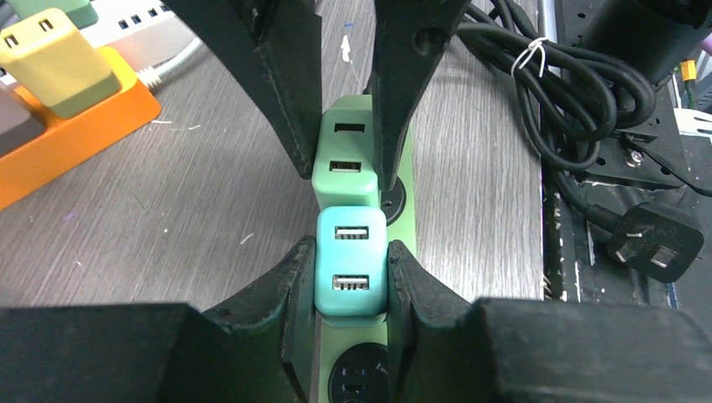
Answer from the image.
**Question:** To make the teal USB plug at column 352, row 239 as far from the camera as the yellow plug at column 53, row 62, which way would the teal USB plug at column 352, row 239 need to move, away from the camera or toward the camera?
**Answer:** Away from the camera

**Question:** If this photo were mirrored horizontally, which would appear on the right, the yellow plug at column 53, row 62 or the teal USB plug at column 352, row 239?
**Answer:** The yellow plug

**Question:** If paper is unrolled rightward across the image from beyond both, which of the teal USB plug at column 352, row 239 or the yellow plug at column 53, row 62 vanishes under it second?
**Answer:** The teal USB plug

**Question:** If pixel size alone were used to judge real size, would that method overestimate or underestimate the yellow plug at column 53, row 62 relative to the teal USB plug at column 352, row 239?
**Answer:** Underestimate

